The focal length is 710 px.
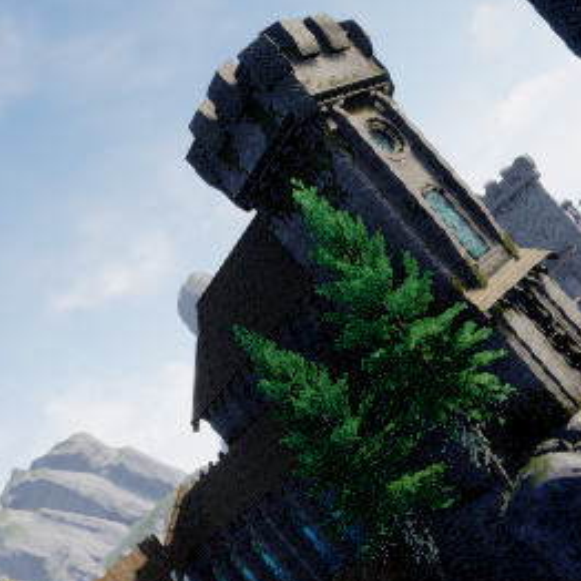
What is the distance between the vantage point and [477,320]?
92.8ft

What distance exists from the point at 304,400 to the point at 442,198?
1109 centimetres

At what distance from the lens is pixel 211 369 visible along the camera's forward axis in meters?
42.3

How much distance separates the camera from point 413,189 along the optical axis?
29649 millimetres

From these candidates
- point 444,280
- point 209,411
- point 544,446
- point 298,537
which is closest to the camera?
point 544,446

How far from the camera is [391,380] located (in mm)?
23725

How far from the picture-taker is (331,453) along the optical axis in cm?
2665

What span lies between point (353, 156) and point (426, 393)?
11.5 m

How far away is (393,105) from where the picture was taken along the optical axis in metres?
32.5

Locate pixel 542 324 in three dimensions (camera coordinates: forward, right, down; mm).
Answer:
(30468, 11363, 1566)

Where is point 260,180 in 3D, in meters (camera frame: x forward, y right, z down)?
(32.54, -1.10, -4.82)

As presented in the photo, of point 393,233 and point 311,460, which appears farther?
point 393,233

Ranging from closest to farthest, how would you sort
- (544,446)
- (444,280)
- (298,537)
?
1. (544,446)
2. (444,280)
3. (298,537)

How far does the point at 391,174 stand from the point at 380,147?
2397 mm

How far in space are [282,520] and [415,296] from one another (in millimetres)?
19062

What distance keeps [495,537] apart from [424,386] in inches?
340

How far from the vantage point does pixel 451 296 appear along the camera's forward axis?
2872 cm

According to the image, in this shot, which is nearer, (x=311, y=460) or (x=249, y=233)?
(x=311, y=460)

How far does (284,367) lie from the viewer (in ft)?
90.0

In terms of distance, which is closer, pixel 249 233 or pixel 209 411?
pixel 249 233

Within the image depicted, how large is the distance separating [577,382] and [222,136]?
738 inches

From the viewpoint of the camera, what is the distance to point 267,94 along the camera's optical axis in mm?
30256

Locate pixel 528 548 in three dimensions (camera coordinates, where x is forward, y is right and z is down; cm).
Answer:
(2427, 869, 939)
